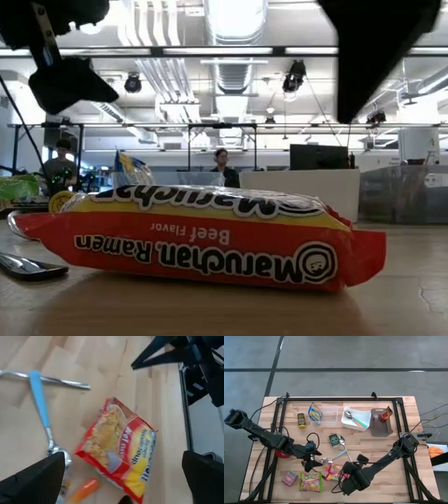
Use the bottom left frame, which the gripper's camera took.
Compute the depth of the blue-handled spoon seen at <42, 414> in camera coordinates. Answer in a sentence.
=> The estimated depth of the blue-handled spoon seen at <42, 414> from the camera is 24.5 cm.
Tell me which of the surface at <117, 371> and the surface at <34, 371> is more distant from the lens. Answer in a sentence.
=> Of the surface at <117, 371> and the surface at <34, 371>, the more distant from the viewpoint is the surface at <117, 371>.
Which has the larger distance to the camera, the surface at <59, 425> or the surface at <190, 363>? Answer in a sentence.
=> Between the surface at <59, 425> and the surface at <190, 363>, the one lying at greater depth is the surface at <59, 425>.
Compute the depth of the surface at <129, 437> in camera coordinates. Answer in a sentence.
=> From the lens, the surface at <129, 437> is about 25.8 cm away.
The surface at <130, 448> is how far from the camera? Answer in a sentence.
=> Relative to the camera, the surface at <130, 448> sits at a depth of 25.0 cm.
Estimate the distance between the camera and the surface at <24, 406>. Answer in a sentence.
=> The estimated depth of the surface at <24, 406> from the camera is 24.4 cm.
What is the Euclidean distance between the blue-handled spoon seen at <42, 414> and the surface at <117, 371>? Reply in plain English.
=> Straight-line distance, the blue-handled spoon seen at <42, 414> to the surface at <117, 371>: 19.9 cm.
